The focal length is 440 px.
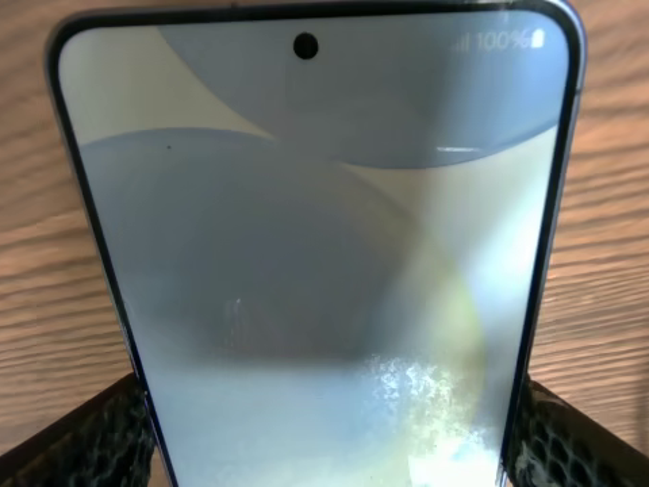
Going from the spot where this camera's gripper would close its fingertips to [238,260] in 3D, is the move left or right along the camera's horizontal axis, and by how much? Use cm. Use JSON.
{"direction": "left", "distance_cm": 1.7}

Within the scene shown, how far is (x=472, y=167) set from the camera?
6.4 cm

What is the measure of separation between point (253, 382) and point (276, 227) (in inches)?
1.32

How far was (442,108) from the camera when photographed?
61mm

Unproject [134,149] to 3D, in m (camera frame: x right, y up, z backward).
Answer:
(-0.028, 0.014, -0.066)

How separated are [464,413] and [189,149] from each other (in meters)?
0.07

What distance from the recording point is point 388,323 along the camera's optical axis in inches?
3.06

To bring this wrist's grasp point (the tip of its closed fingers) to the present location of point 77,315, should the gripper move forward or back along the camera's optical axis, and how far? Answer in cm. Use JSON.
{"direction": "forward", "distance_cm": 5.4}

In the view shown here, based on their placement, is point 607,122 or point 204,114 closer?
point 204,114

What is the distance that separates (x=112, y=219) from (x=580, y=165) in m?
0.12

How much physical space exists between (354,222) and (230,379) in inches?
1.61

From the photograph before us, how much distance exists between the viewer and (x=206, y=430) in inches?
3.63

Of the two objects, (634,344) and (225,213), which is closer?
(225,213)

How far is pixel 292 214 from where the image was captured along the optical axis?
0.07 meters

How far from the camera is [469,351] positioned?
7.9 centimetres

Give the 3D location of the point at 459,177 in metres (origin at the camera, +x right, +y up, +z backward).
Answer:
(0.020, 0.010, -0.065)

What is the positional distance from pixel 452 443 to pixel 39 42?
13.9 cm

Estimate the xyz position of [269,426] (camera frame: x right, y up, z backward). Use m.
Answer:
(-0.011, -0.038, -0.091)

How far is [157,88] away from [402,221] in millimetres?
40

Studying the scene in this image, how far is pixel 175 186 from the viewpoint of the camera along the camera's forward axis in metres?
0.07

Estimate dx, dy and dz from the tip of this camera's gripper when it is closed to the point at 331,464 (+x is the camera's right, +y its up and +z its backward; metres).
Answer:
(-0.001, -0.014, 0.000)

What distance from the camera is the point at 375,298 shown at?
0.248 ft

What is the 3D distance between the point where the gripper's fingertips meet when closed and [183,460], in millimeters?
36

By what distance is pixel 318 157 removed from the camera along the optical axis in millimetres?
65

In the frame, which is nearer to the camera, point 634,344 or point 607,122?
point 607,122

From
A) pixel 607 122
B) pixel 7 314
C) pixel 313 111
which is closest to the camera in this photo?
pixel 313 111

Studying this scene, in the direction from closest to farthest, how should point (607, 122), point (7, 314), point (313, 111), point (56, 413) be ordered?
point (313, 111) → point (607, 122) → point (7, 314) → point (56, 413)
